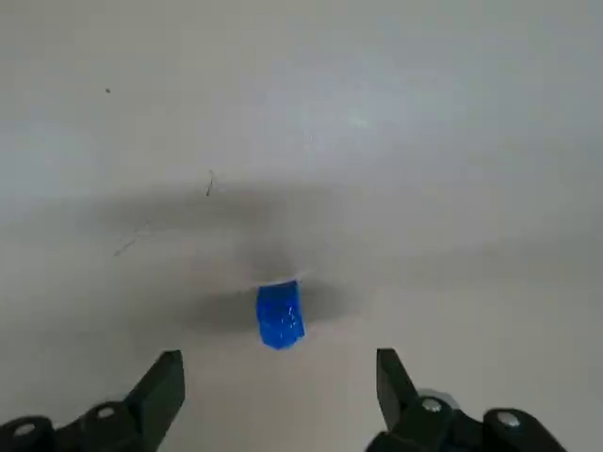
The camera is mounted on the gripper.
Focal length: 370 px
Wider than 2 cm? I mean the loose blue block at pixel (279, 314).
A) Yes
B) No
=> A
